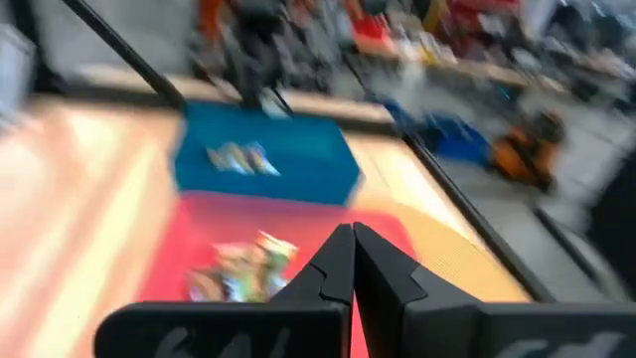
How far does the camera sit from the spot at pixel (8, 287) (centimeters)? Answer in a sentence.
The spot at pixel (8, 287) sits about 28.6 cm away.
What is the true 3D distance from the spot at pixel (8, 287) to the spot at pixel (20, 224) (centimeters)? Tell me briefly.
Somewhere around 8.5 cm.
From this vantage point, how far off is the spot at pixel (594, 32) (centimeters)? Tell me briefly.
336.8 cm.
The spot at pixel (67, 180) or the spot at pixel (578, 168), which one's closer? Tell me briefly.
Going with the spot at pixel (67, 180).
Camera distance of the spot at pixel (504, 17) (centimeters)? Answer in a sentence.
It's about 331.1 cm away.
